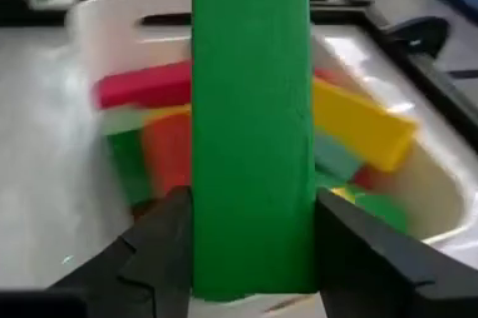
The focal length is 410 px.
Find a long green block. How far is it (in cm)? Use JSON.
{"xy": [252, 103], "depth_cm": 10.3}
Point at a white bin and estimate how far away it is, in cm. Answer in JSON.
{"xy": [430, 197], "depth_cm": 18.4}
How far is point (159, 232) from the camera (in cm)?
7.8
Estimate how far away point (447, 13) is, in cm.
262.9
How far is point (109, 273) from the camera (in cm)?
6.2
